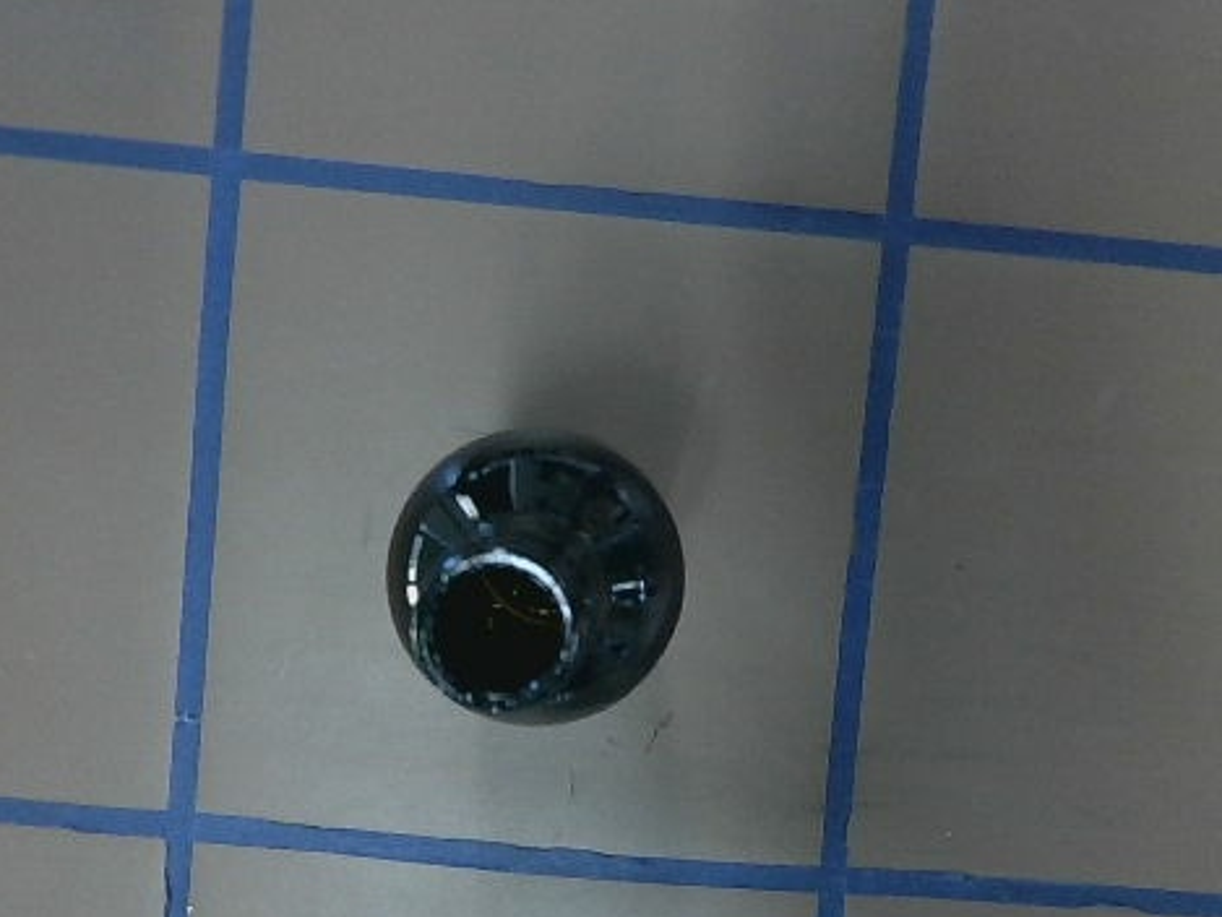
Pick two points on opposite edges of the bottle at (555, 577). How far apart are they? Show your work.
Physical span ≈ 7.1 cm
Endpoints: (389, 577), (681, 577)
Span in the image = 681 - 389 = 292 px
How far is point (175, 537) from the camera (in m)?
0.438
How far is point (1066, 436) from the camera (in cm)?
44.5
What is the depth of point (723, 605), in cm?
44.6
